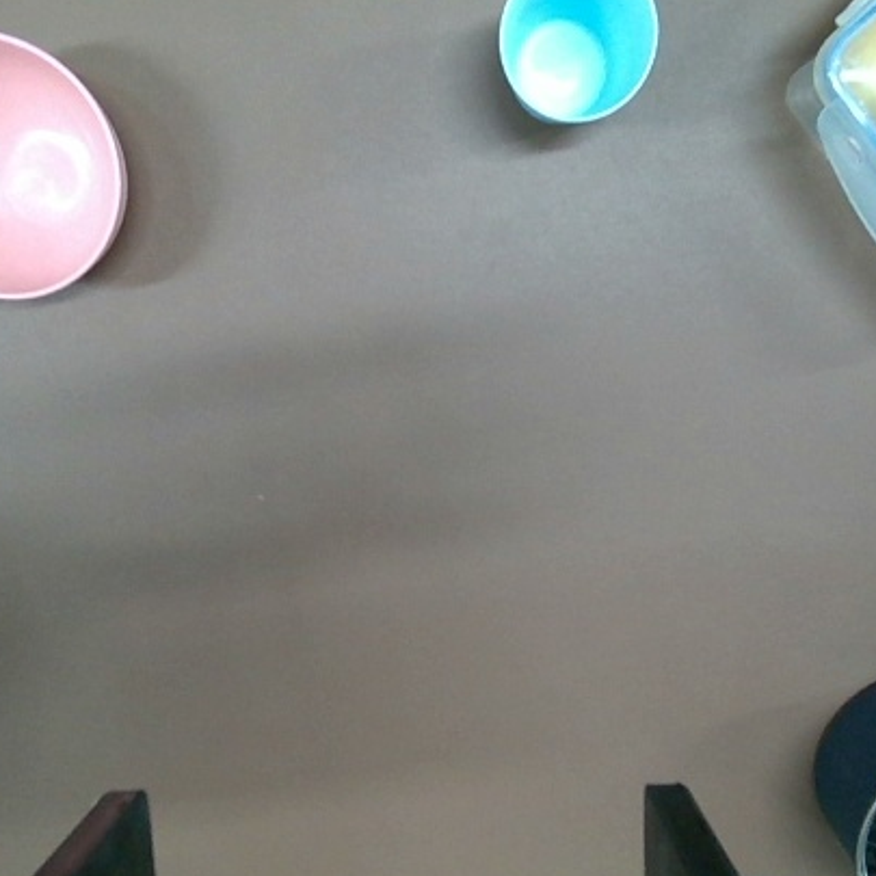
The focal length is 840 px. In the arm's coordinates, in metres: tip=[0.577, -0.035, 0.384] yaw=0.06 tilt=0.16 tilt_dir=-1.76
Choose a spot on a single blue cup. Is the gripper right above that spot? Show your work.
Single blue cup: pixel (576, 42)
Where the gripper would land: (457, 424)
Gap right in the image ≈ 0.070 m
Gap up in the image ≈ 0.219 m
Image right, in the arm's axes = (cos(yaw), sin(yaw)) = (cos(0.06), sin(0.06)) = (0.998, 0.060)
Image up, in the arm's axes = (-sin(yaw), cos(yaw)) = (-0.060, 0.998)
Move = gap right × image right + gap up × image up = 0.070 × (0.998, 0.060) + 0.219 × (-0.060, 0.998) = (0.057, 0.223) m
Target = tip + move = (0.577, -0.035) + (0.057, 0.223) = (0.634, 0.188) m
Distance to move = √(0.057² + 0.223²) = 0.230 m
Lined up (within 0.02 m)? 0.230 ≥ 0.02, so no
